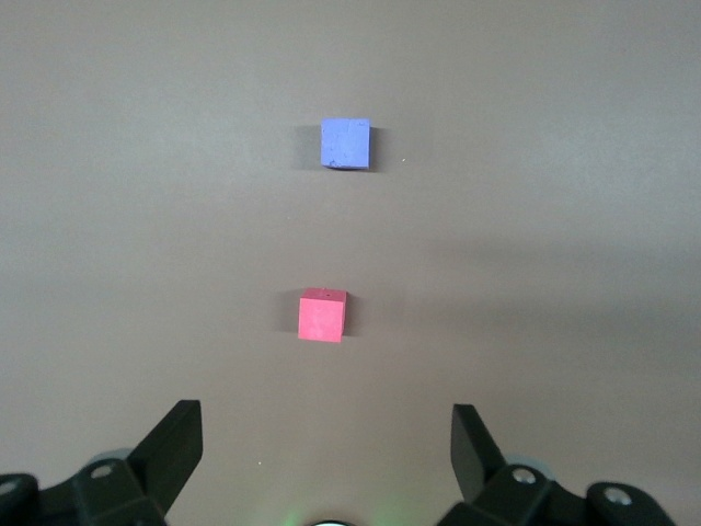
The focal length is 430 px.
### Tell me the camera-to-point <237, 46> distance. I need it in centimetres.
approximately 57.8 centimetres

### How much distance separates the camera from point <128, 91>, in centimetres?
approximately 59.5 centimetres

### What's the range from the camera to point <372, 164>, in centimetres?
approximately 60.0 centimetres

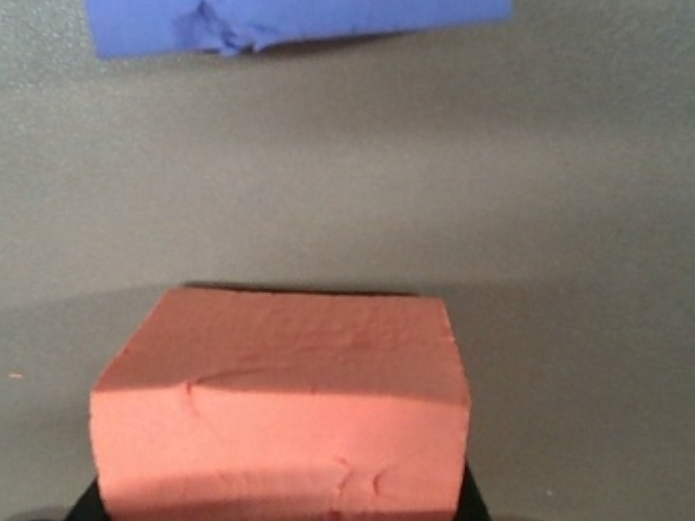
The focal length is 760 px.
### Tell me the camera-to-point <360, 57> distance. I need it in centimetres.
approximately 16.6 centimetres

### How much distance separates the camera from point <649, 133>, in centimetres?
approximately 17.1 centimetres

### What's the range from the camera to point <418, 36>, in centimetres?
approximately 16.4 centimetres

